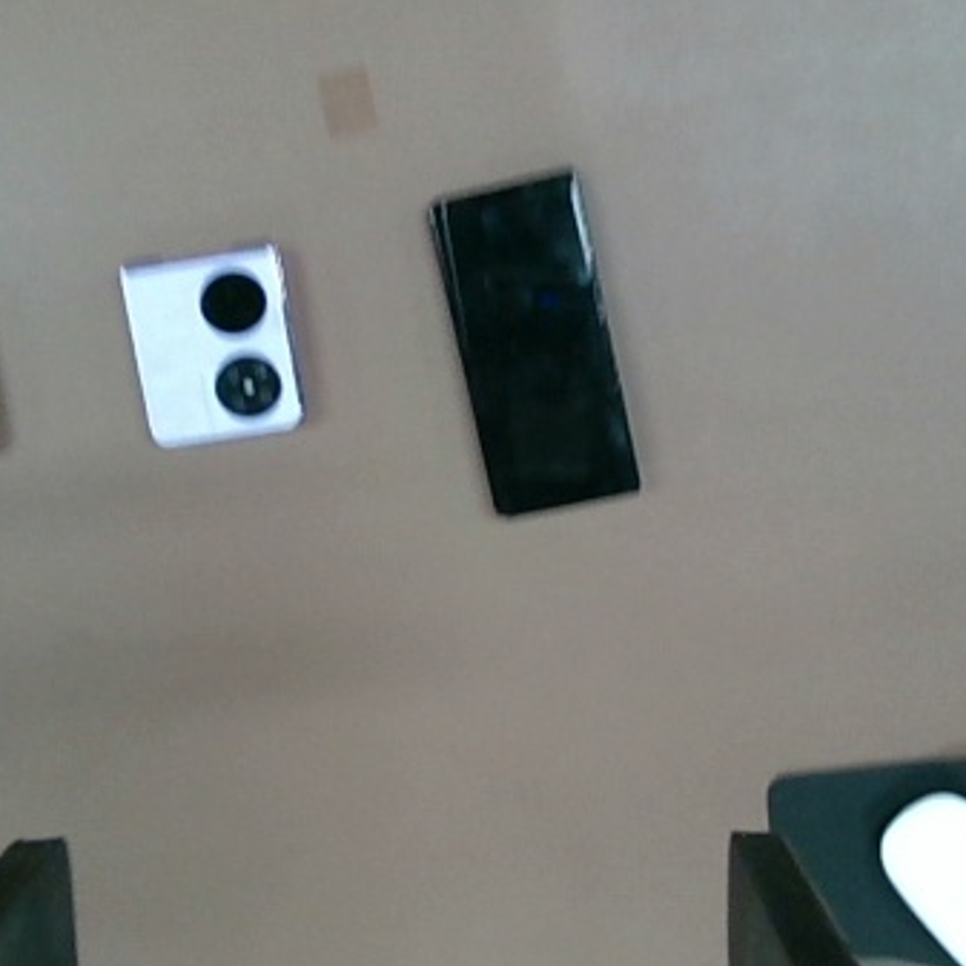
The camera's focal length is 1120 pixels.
Identify the white mouse and give its position relative to the camera as x, y, z in cm, using the axes x forward, y left, z up.
Answer: (54.7, -23.8, -21.3)
Can you work out the 3D position of the phone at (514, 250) relative to the camera? Please use x forward, y left, z up and give the numbers in cm.
Answer: (51.9, -1.8, 8.7)
